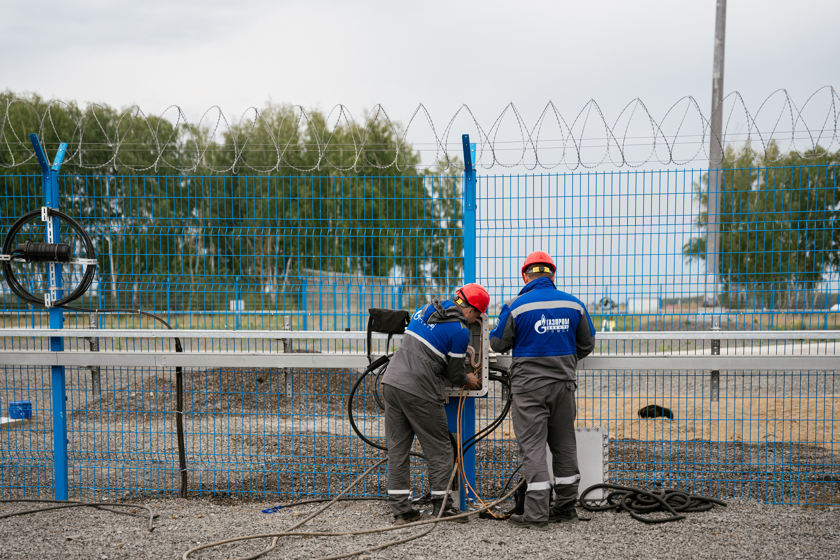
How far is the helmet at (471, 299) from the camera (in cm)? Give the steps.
Endpoints: (456, 290), (488, 305)
True size ≈ 22.8 cm
Size in pixels = √((488 − 456)² + (305 − 290)²) = 35 px
Focal length ≈ 1450 px
Depth = focal length × true size / size in pixels = 1450 × 22.8 / 35 = 944.6 cm
